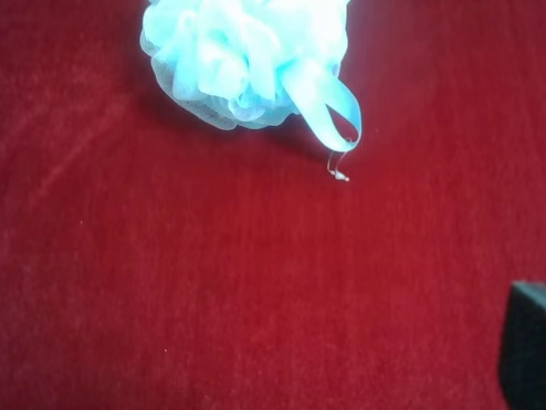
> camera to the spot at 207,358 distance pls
Approximately 371 mm.
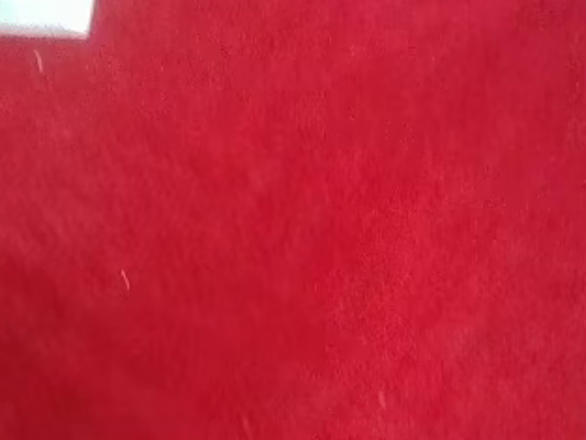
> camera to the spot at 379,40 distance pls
Approximately 471 mm.
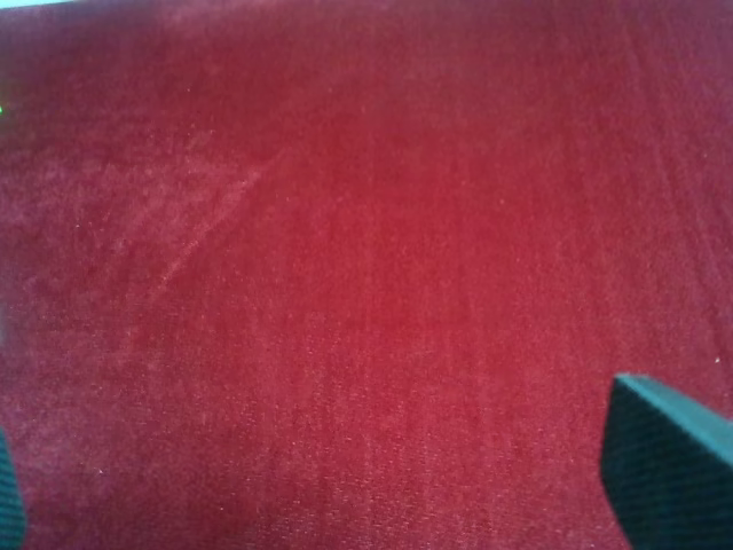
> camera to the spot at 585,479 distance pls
Approximately 352 mm.
